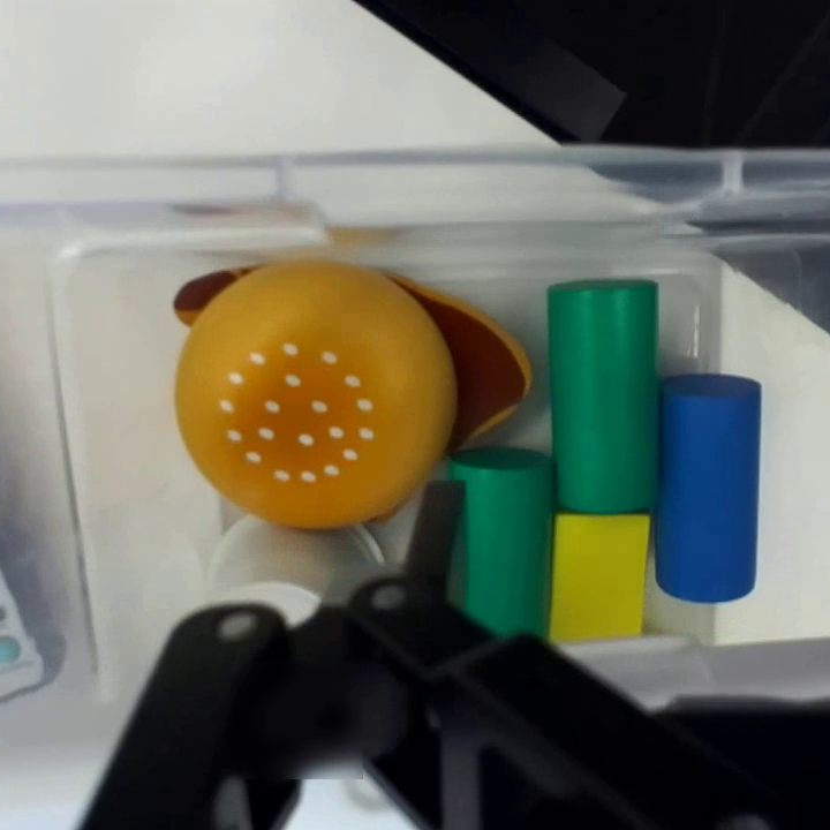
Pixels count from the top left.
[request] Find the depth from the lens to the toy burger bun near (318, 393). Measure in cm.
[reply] 19.8 cm
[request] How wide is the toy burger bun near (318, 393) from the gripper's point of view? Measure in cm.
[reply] 6.7 cm
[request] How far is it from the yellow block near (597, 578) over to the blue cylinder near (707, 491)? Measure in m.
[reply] 0.040 m
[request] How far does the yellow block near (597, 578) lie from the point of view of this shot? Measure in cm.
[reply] 24.1 cm
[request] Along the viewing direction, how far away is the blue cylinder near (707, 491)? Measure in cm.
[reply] 23.3 cm
